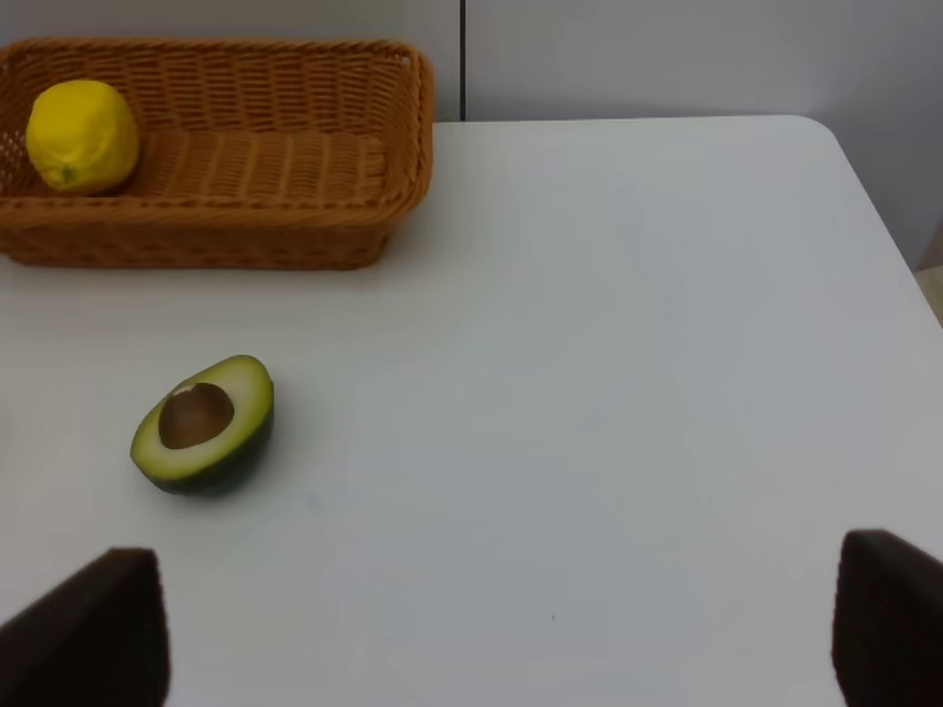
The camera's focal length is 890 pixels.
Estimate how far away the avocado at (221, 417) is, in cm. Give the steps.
True span ≈ 7.9 cm
Edge pixels: (155, 485), (267, 372)
Apparent span = √((267 − 155)² + (485 − 372)²) = 159 px
Depth = focal length × true span ÷ apparent span = 890 × 7.9 ÷ 159 = 44.2 cm
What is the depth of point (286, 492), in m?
0.451
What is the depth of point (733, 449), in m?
0.479
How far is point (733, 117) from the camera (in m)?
0.706
